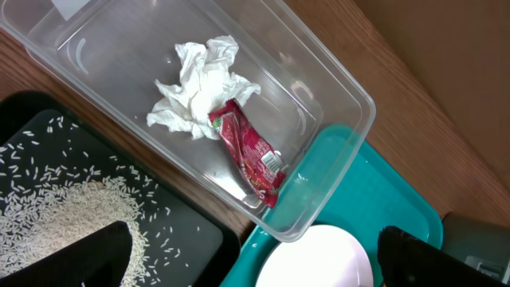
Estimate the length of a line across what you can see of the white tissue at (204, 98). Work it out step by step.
Actual span ≈ 12.4 cm
Edges: (193, 137), (223, 36)
Span in the image = √((223 − 193)² + (137 − 36)²) = 105 px
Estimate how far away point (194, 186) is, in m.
0.317
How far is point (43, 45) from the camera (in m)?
0.264
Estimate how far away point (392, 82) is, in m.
0.448
